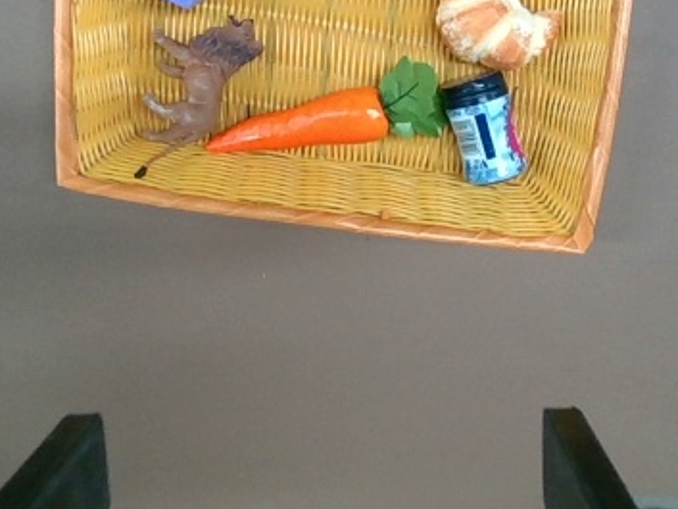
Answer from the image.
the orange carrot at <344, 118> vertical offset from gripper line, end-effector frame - up: 1.5 inches
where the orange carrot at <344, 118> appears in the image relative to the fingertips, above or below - above
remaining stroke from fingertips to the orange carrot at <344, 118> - 15.7 inches
